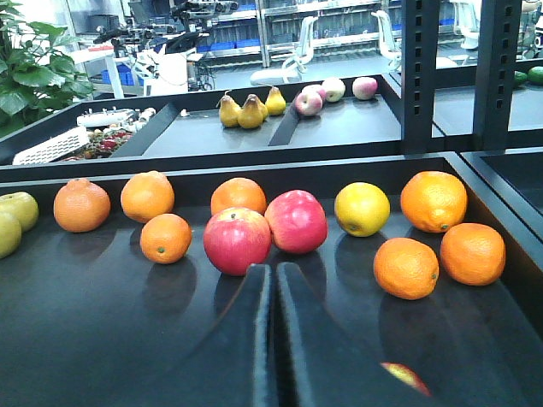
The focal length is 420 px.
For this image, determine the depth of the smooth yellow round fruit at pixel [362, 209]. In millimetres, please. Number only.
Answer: 633
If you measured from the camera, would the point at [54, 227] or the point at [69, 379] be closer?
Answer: point at [69, 379]
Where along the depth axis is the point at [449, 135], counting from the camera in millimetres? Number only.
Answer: 841
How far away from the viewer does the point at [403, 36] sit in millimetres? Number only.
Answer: 715
